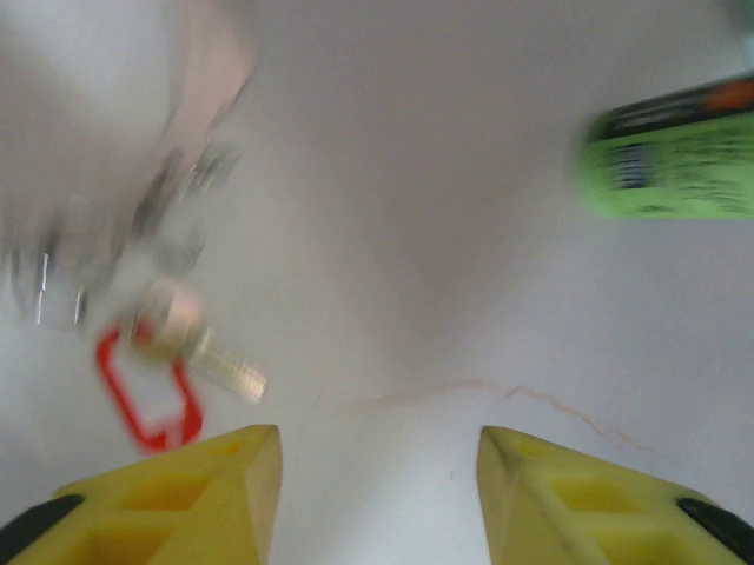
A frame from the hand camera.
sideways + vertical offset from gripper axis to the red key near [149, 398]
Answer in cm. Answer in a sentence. The in-plane displacement from the gripper axis to the red key near [149, 398] amounts to 7.7cm to the left and 3.2cm down.
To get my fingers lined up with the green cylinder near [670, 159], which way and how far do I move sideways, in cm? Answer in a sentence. To be in line with the green cylinder near [670, 159], the fingertips should slide 10.4cm to the right.
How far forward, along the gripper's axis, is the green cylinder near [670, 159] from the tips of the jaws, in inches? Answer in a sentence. In the gripper's forward direction, the gap from the tips to the green cylinder near [670, 159] measures 3.9in.
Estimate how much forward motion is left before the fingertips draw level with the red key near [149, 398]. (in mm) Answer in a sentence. The approach-axis offset between the TCP and the red key near [149, 398] is 51mm.
